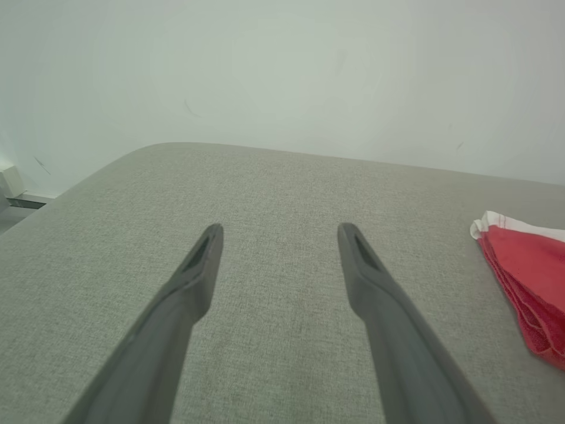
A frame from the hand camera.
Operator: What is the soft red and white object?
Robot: It is a folded piece of cloth.
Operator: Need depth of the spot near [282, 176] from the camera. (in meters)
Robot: 0.381 m
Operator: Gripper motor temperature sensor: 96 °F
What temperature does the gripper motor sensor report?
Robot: 96 °F
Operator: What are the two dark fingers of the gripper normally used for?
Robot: Gripping and holding objects
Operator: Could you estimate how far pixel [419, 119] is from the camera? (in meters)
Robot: 0.597 m
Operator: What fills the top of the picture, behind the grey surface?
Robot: A plain pale wall
